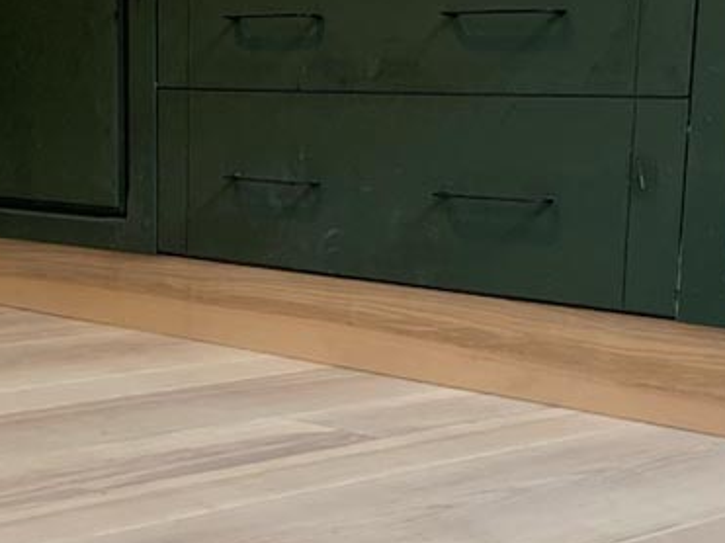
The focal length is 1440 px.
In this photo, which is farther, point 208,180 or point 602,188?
point 208,180

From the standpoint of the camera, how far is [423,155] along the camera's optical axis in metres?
2.12

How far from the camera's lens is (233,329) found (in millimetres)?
2465

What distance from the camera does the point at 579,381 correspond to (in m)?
2.04

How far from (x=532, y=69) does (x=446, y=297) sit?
38cm

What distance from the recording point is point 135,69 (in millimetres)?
2508

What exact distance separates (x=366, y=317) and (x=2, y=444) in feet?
2.35

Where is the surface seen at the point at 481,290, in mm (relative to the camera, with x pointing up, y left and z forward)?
(-26, -168, 2063)

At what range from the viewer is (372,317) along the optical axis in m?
2.27

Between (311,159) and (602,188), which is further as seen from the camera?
(311,159)

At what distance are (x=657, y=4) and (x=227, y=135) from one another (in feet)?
2.64

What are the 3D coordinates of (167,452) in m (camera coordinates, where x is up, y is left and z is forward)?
(-0.22, 0.23, 1.71)

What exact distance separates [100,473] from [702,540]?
2.13 ft

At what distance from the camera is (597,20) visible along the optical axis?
1914mm

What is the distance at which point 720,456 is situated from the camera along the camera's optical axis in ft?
5.88

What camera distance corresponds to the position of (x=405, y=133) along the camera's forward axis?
2136mm

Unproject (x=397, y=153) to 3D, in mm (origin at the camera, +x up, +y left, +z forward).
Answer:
(175, -51, 2149)

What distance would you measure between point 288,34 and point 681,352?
2.64ft

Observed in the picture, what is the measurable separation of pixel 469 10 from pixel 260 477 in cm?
78

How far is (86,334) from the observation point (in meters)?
2.55
